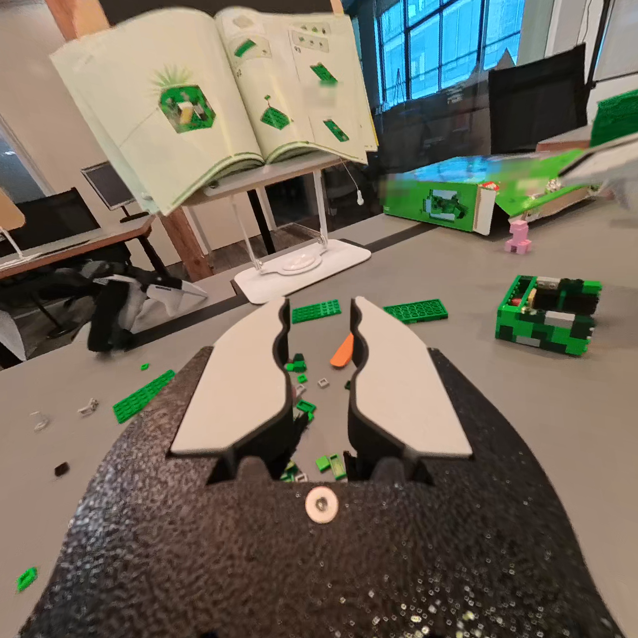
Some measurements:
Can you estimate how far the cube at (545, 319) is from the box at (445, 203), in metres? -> 0.340 m
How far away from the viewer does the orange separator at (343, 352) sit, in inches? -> 10.6 in
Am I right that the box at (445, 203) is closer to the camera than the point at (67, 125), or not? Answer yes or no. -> yes
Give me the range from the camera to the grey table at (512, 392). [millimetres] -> 200 mm
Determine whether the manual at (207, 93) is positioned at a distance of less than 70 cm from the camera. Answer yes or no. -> yes
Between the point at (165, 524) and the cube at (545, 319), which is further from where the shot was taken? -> the cube at (545, 319)
